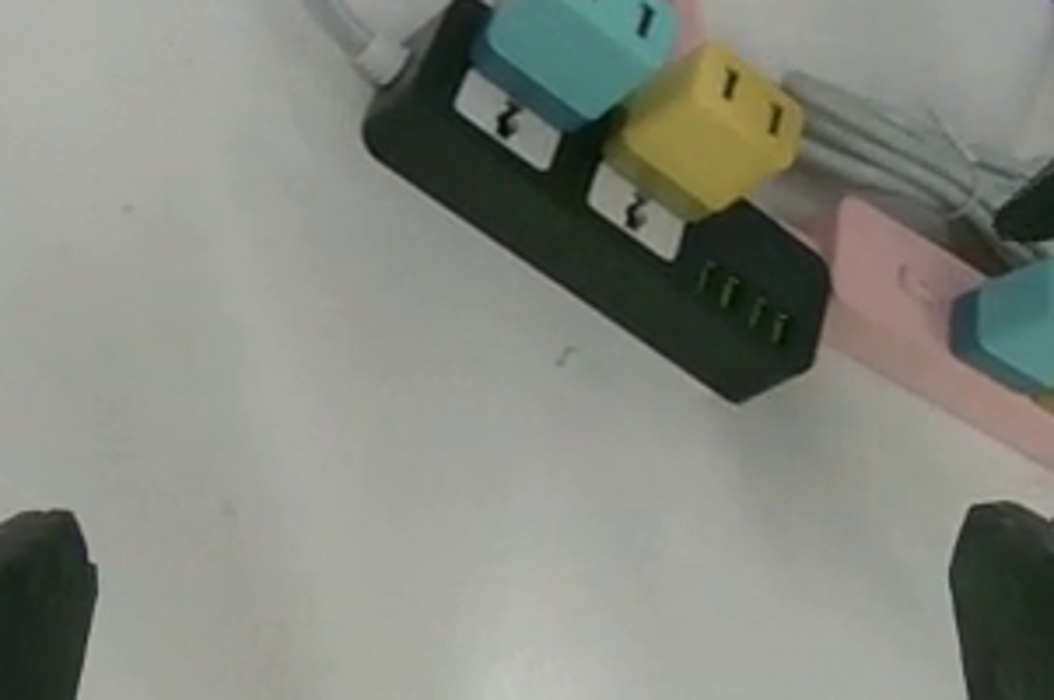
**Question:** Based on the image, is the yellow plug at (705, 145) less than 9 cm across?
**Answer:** yes

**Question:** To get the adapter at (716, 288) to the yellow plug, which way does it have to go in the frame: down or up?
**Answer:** up

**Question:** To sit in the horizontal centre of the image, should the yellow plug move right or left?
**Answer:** left

